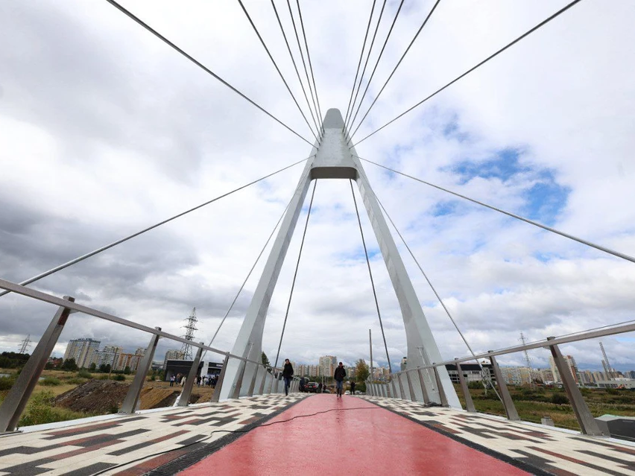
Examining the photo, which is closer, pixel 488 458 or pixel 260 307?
pixel 488 458

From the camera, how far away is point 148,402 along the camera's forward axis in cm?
1600

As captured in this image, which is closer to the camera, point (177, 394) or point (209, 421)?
point (209, 421)

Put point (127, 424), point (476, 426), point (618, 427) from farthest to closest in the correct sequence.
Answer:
point (618, 427) > point (476, 426) > point (127, 424)

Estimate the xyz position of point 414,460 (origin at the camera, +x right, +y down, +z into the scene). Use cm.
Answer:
(59, 137, 210)

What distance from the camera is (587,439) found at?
3.15 m

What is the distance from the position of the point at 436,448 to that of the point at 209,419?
94.9 inches

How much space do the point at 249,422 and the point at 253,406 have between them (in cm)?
243

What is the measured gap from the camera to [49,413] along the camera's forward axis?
985cm

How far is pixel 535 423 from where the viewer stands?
430cm

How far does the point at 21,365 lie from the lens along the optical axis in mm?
2275

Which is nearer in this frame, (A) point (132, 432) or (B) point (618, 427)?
(A) point (132, 432)

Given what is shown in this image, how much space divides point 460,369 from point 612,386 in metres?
2.13

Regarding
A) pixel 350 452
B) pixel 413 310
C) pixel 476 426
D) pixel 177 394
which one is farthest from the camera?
pixel 177 394

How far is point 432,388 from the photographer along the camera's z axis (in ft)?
26.0

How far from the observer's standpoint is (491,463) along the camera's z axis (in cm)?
207

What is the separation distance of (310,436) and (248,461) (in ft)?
3.61

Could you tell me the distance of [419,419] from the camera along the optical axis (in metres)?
4.42

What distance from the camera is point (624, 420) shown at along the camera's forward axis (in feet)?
21.0

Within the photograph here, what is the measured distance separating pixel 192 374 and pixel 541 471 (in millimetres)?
4489

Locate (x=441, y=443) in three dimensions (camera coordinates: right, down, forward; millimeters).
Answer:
(976, 1622, 2691)

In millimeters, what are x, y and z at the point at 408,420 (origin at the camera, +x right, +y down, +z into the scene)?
(1156, 2320, 4330)

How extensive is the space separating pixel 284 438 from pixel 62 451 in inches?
58.8
